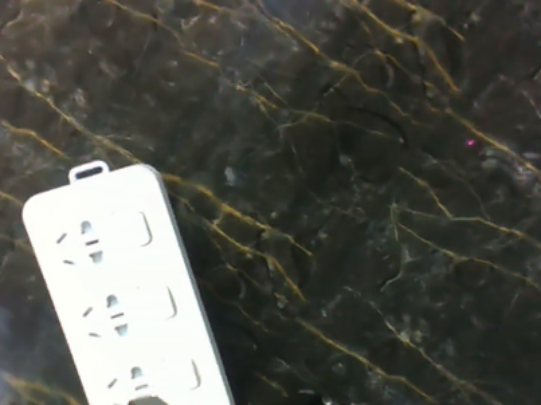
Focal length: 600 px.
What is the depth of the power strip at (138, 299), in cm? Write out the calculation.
Actual size: about 7.4 cm
Edges: (62, 325), (193, 281)
Size in the image = sqrt((193 - 62)^2 + (325 - 281)^2) = 138 px
Depth = focal length * actual size / size in the image = 600 * 7.4 / 138 = 32.2 cm
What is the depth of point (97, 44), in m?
0.336
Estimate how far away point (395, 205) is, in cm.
35.1
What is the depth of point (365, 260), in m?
0.355
